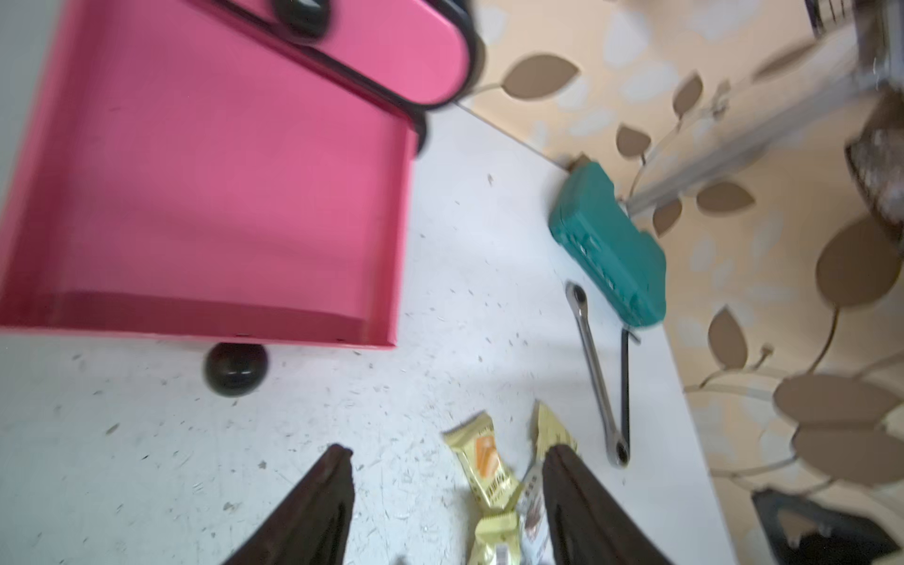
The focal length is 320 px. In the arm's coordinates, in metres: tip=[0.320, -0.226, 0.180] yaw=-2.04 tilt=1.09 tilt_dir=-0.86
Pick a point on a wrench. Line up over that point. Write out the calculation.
Wrench: pixel (617, 446)
Going straight down, the gripper lands at: (308, 462)
Error right in the image ≈ 0.364 m
Error up in the image ≈ 0.015 m
Image right, in the arm's axes = (cos(yaw), sin(yaw)) = (cos(-2.04), sin(-2.04)) = (-0.452, -0.892)
Image up, in the arm's axes = (-sin(yaw), cos(yaw)) = (0.892, -0.452)
Move = error right × image right + error up × image up = 0.364 × (-0.452, -0.892) + 0.015 × (0.892, -0.452) = (-0.151, -0.331) m
Goal = tip + move = (0.320, -0.226) + (-0.151, -0.331) = (0.169, -0.557) m
Distance to move = √((-0.151)² + (-0.331)²) = 0.364 m
Already lined up (within 0.02 m)? 0.364 ≥ 0.02, so no
